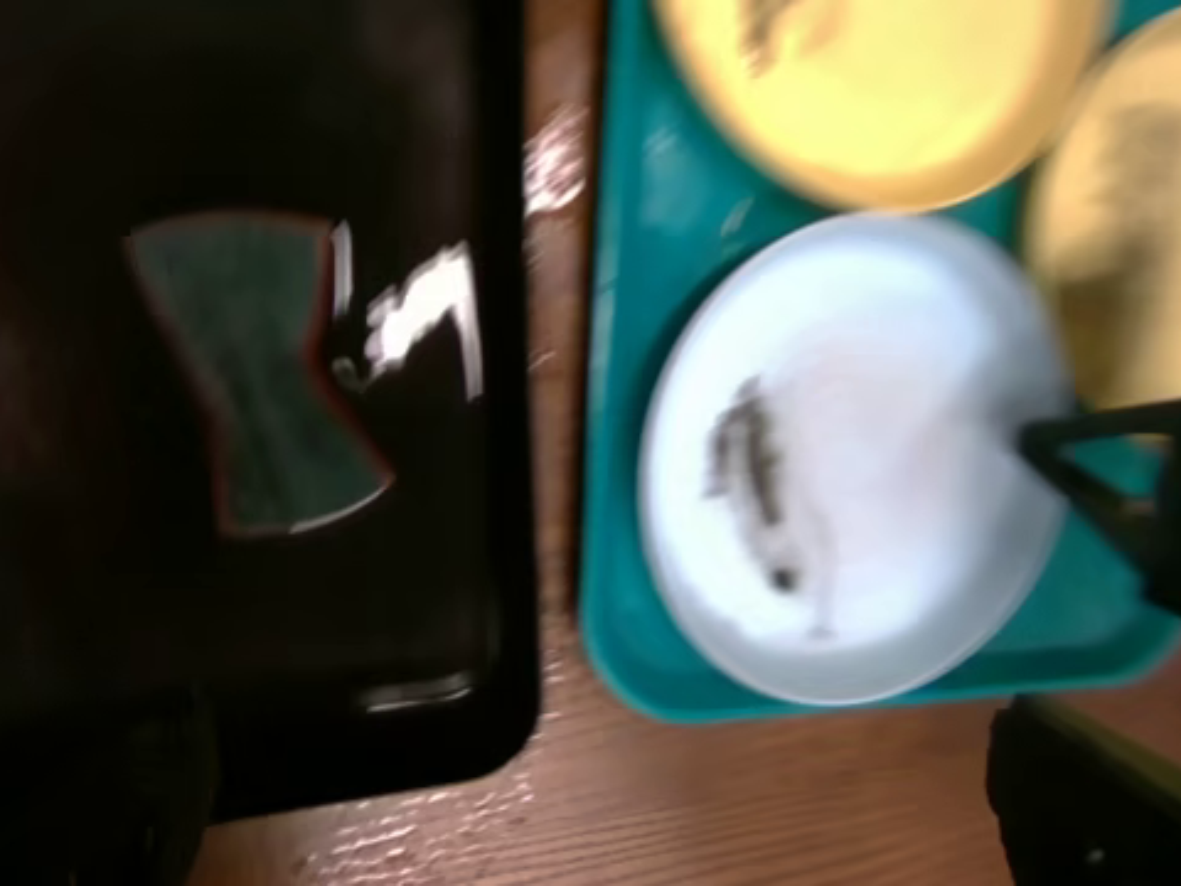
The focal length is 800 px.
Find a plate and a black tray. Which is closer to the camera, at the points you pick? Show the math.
Plate: pixel (852, 518), depth ≈ 32.3 cm
Black tray: pixel (70, 121), depth ≈ 22.6 cm
Compare the depths: 22.6 < 32.3
Answer: black tray
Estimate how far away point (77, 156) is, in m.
0.227
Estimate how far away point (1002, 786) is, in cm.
9.3
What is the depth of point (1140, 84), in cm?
32.8
